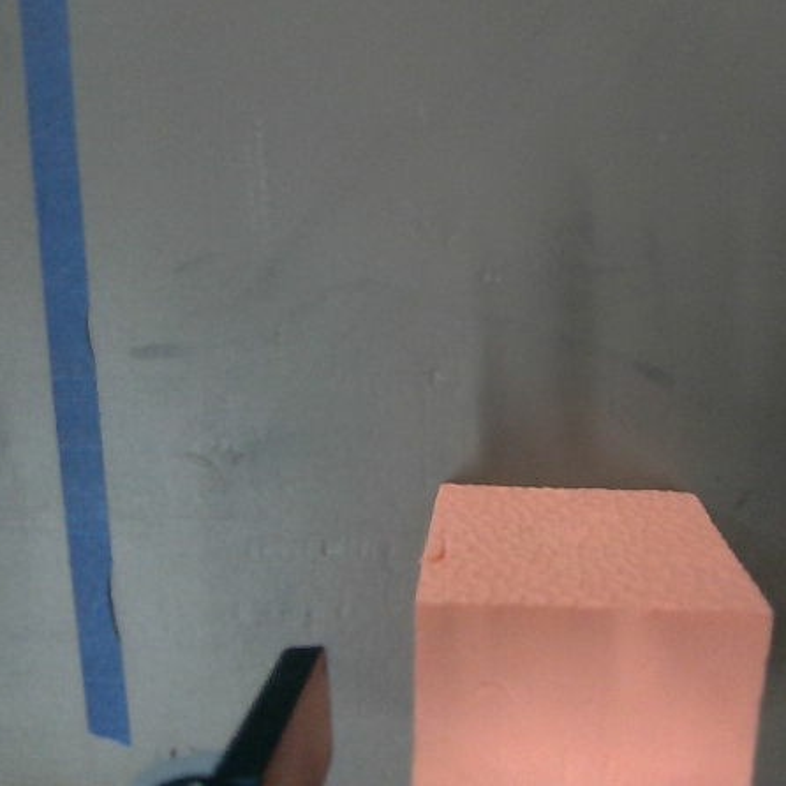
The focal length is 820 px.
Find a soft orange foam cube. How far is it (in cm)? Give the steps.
Position in the image: (596, 622)
Edge pixels: (416, 634), (768, 641)
Apparent span = sqrt((768 - 416)^2 + (641 - 634)^2) = 352 px
Physical span ≈ 5.7 cm
Distance = focal length * physical span / apparent span = 820 * 5.7 / 352 = 13.3 cm
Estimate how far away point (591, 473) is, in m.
0.188
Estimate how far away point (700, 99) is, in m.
0.173
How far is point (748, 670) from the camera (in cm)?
13.4
